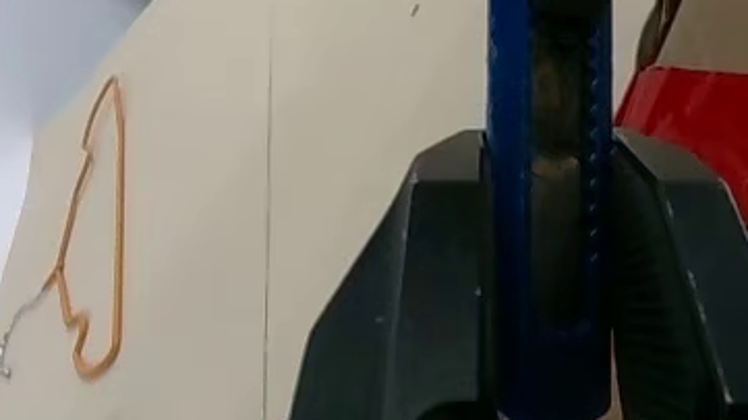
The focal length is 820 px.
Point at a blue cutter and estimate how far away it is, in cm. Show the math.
Location: (545, 23)
Edge pixels: (490, 25), (610, 26)
Apparent size = √((610 - 490)² + (26 - 25)²) = 120 px
True size ≈ 1.3 cm
Distance from the camera = focal length · true size / apparent size = 820 · 1.3 / 120 = 8.9 cm
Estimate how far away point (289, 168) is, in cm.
40.5
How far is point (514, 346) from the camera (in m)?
0.081
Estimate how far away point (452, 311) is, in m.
0.064
